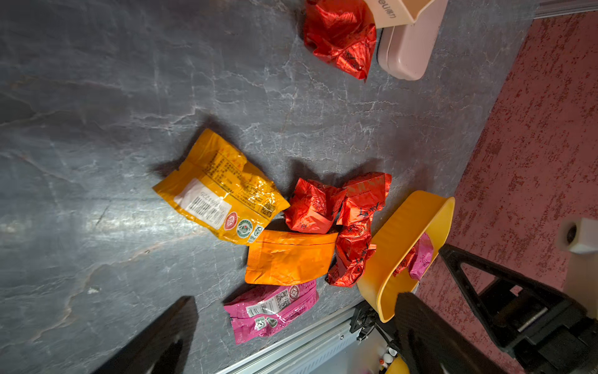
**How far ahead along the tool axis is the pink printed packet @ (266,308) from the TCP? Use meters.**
Around 0.084 meters forward.

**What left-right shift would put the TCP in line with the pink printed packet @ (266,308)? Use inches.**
1.3 inches to the left, roughly.

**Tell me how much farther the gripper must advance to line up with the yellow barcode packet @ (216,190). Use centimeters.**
Still 6.7 centimeters.

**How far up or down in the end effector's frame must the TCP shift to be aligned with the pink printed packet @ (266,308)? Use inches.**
It's 4.9 inches down in the gripper's frame.

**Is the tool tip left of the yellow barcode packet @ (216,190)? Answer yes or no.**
no

